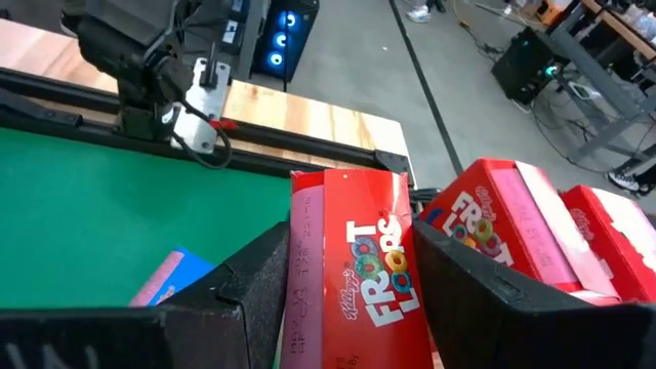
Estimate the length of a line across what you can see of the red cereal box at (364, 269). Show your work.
Real size: about 3.5 cm
Edge pixels: (289, 269), (416, 269)
Apparent size = 416 - 289 = 127 px
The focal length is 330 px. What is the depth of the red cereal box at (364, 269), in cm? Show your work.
Depth = focal length * real size / apparent size = 330 * 3.5 / 127 = 9.1 cm
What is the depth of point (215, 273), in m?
0.070
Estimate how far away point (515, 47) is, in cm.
276.4
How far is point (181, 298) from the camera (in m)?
0.061
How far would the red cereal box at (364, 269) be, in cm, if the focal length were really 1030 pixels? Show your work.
Depth = focal length * real size / apparent size = 1030 * 3.5 / 127 = 28.4 cm
